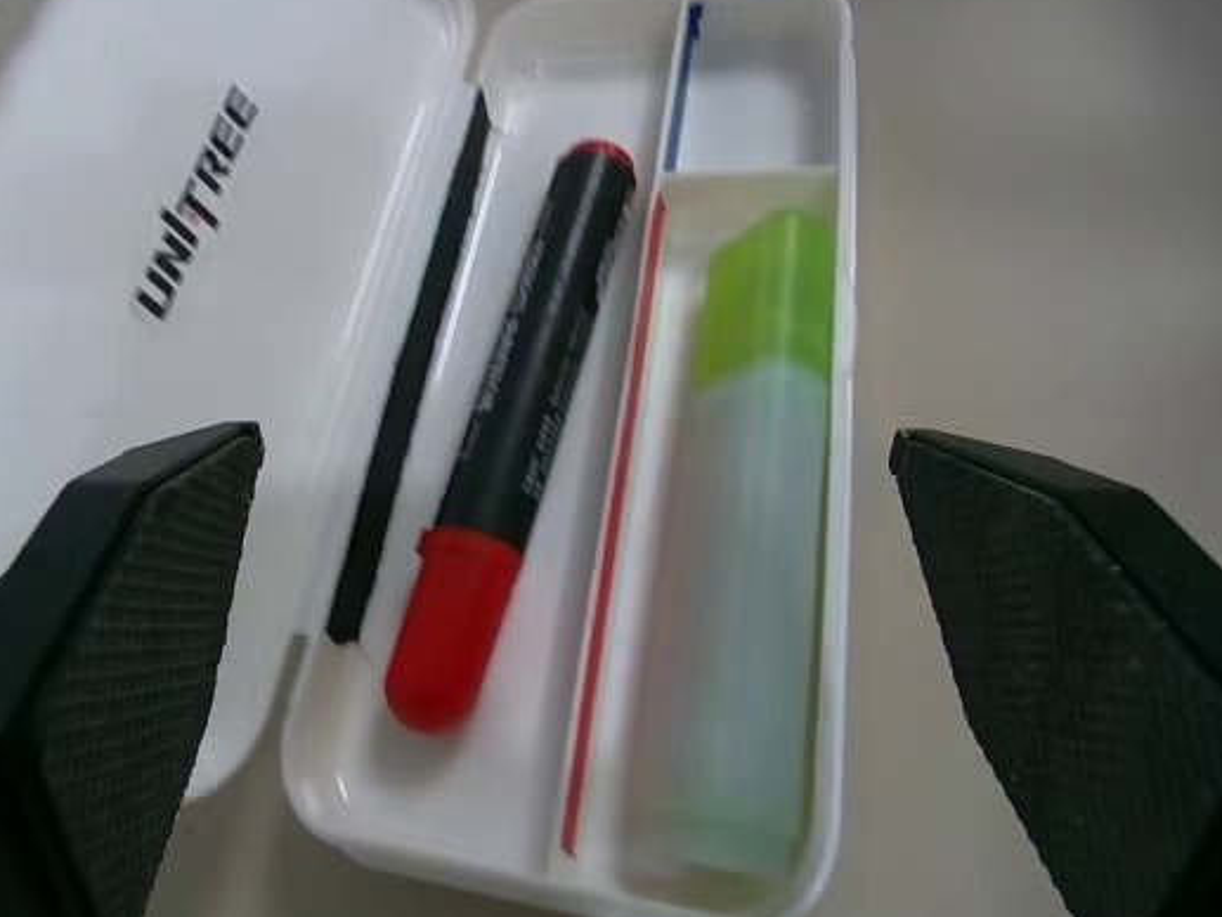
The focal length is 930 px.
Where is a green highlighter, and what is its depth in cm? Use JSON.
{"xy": [722, 804], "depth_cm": 11.9}
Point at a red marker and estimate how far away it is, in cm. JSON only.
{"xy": [476, 544], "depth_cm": 14.5}
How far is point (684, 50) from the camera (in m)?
0.19
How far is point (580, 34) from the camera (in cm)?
20.6
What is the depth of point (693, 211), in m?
0.18
